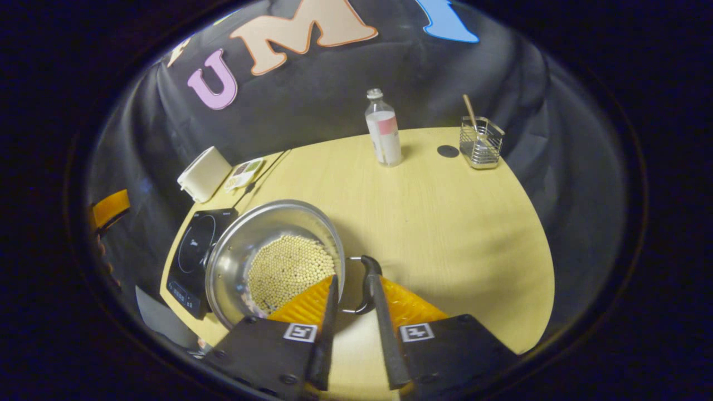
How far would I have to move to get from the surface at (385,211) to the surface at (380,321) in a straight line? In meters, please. approx. 0.237 m
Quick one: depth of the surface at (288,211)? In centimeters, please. approx. 27.2 cm
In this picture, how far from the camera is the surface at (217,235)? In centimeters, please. approx. 29.9 cm
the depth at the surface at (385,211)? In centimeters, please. approx. 30.6 cm
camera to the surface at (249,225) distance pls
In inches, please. approx. 10.8 in
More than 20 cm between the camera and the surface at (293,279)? yes
